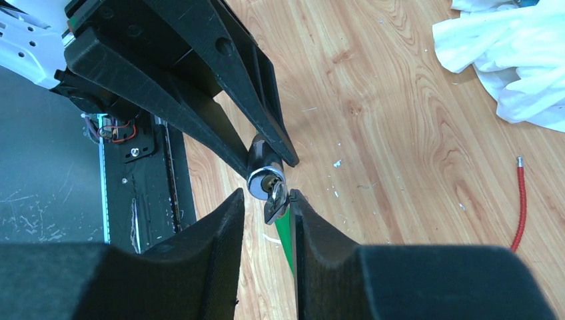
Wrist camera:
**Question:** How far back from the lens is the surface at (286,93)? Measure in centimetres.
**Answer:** 44.8 cm

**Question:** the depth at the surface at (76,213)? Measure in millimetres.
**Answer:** 492 mm

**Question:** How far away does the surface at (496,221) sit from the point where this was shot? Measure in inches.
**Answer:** 13.1 in

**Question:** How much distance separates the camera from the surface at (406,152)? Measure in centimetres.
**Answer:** 38.0 cm

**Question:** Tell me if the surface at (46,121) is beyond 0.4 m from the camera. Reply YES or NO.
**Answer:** YES

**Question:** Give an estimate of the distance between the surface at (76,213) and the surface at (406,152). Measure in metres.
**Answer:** 0.543 m

